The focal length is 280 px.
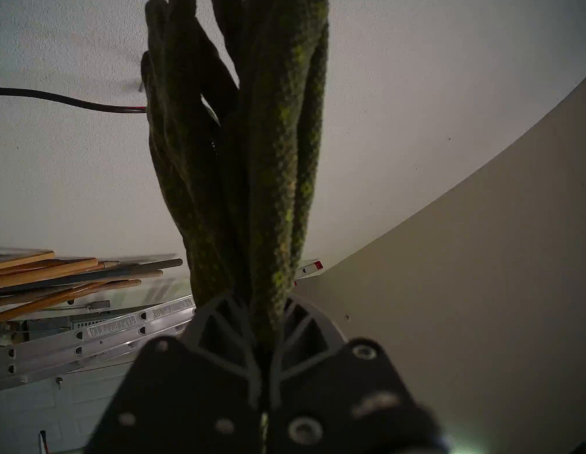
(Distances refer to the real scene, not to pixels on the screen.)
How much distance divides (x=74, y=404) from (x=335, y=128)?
3268 millimetres

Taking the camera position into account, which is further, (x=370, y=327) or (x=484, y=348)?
(x=370, y=327)

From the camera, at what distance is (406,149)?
117.9cm

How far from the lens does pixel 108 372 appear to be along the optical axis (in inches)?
99.80

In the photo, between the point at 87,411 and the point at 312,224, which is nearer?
the point at 312,224

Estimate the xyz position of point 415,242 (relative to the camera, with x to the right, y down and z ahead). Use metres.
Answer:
(0.893, 0.116, 2.081)

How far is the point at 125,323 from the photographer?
121.3 cm

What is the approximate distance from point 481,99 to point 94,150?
1.346 meters

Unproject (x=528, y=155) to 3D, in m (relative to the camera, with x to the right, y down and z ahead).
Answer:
(1.408, -0.411, 1.536)

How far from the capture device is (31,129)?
0.463 m

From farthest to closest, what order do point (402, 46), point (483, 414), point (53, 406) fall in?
point (53, 406)
point (483, 414)
point (402, 46)

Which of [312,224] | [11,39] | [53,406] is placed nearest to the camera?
[11,39]

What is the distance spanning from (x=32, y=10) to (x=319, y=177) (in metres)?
0.980

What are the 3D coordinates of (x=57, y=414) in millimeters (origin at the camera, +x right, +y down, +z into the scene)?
(-2153, 1804, 2041)

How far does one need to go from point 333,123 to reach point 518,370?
196.8 cm

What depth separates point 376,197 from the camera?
152.5cm

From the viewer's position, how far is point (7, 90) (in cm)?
28.2

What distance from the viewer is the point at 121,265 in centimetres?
109.8

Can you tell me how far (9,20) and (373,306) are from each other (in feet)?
8.314

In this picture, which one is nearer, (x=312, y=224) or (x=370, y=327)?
(x=312, y=224)

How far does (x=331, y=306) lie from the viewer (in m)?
2.639

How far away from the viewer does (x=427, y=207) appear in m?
2.009

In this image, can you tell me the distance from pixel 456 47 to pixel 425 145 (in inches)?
19.61
